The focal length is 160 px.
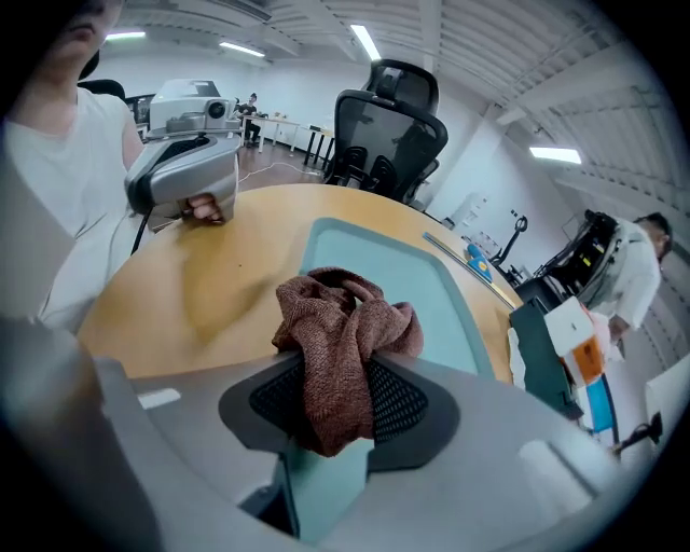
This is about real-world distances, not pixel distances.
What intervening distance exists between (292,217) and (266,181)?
2.497 meters

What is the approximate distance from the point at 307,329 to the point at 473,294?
1.111ft

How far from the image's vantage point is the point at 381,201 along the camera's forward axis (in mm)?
445

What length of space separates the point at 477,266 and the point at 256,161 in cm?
368.9

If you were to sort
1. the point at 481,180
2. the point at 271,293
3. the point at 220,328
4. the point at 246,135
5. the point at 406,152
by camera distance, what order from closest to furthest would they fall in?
the point at 220,328
the point at 271,293
the point at 406,152
the point at 481,180
the point at 246,135

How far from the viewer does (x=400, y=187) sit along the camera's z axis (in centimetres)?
67.1

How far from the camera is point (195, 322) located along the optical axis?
9.6 cm

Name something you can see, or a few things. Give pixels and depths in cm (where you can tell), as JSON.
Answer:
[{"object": "black mesh office chair", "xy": [392, 119]}, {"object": "crumpled brown knitted cloth", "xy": [340, 345], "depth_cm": 9.2}]

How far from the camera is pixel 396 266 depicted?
0.772 ft

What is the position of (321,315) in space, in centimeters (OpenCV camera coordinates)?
(-1.3, 2.7, 9.9)

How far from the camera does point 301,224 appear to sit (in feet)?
0.741

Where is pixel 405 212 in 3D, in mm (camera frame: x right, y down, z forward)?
(191, -176, 455)

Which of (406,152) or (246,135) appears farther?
(246,135)

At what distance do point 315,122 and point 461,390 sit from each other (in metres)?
4.714

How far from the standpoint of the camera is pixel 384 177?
698mm

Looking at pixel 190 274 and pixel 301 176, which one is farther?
pixel 301 176

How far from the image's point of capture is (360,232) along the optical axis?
249 mm

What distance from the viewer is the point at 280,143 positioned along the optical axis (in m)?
3.869
